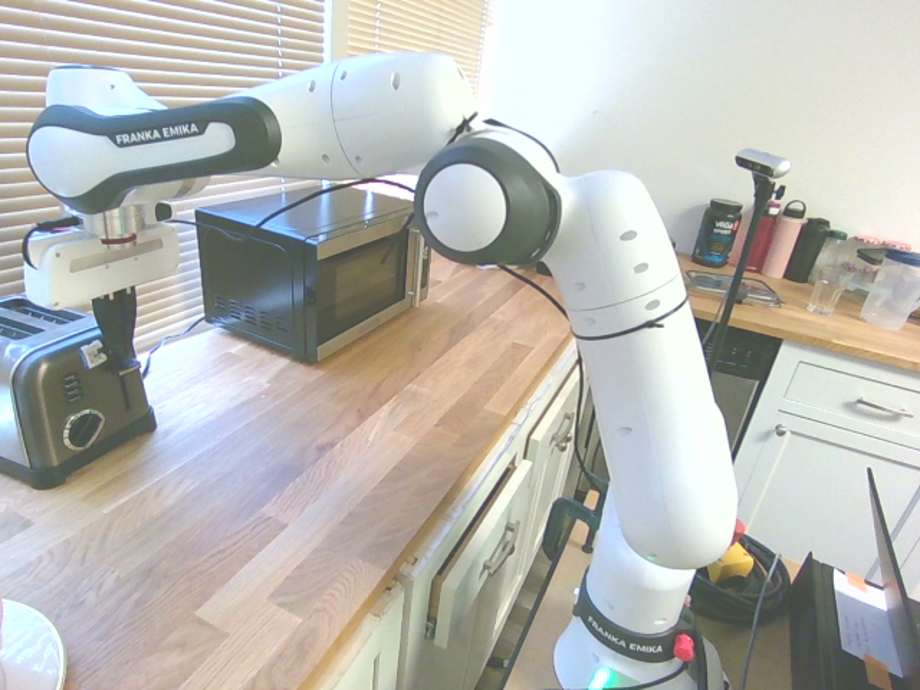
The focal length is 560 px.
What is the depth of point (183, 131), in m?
0.49
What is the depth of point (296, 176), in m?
0.54
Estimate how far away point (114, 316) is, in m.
0.72
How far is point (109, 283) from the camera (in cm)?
69.1
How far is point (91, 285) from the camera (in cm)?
66.6
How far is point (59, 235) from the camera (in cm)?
62.7
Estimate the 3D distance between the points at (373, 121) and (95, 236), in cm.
39.5
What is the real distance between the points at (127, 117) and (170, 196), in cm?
13.2
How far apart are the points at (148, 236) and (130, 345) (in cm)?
14.9
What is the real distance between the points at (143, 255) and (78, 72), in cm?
22.2
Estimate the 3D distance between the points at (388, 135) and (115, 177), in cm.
25.5
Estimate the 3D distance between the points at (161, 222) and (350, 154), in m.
0.37
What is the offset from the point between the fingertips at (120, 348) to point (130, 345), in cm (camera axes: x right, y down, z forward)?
1.3, -0.4, 0.1
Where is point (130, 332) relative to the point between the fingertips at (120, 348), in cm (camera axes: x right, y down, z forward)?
1.6, -2.1, -0.4
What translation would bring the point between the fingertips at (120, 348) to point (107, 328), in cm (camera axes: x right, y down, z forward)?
0.1, -2.6, -3.0
